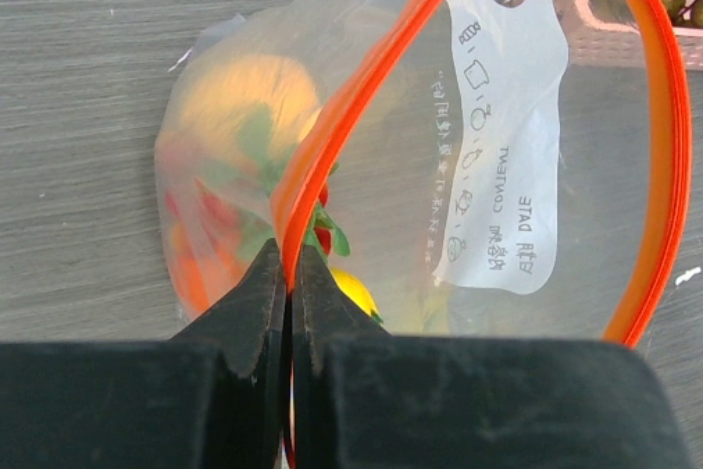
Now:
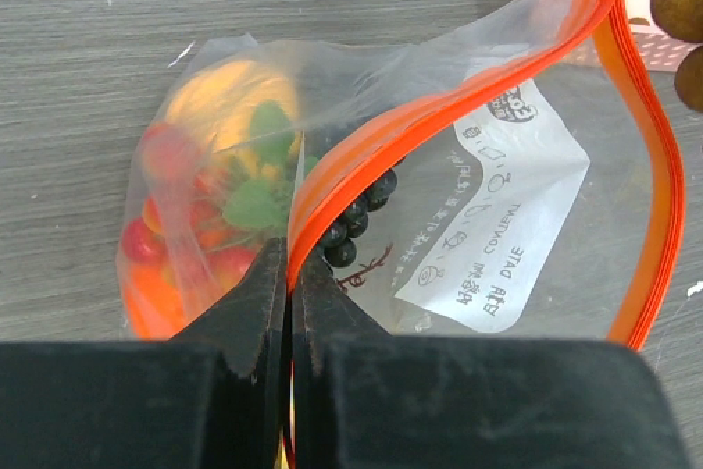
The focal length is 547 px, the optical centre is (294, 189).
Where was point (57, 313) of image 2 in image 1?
[65, 306]
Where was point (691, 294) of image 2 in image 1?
[679, 283]
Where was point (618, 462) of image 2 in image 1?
on the gripper
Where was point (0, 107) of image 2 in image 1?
[10, 112]
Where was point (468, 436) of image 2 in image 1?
on the gripper
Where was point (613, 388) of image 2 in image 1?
on the gripper
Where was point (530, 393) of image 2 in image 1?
on the gripper
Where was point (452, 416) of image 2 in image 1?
on the gripper
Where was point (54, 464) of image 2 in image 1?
on the gripper
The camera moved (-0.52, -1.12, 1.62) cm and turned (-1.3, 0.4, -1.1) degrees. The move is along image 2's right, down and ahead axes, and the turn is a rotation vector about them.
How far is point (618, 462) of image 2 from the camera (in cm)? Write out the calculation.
Match in image 1: it moves with the camera, so can't triangulate
Depth ≈ 3.0 cm
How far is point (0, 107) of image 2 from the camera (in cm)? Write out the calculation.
Match in image 1: (10, 112)
Lens distortion: small
Corrected for the turn = (10, 112) rotated by (1.3, -0.4, 1.1) degrees = (6, 93)
Parallax in y = 93 - 107 = -14 px
Pixels from centre = 93 - 189 = -96 px
Depth = (focal length · move down - pixels from centre · move ahead) / parallax = (547 · (-1.12) - (-96) · 1.62) / (-14) = (-612.64 - (-155.52)) / (-14) = -457.12 / (-14) = 32.7 cm
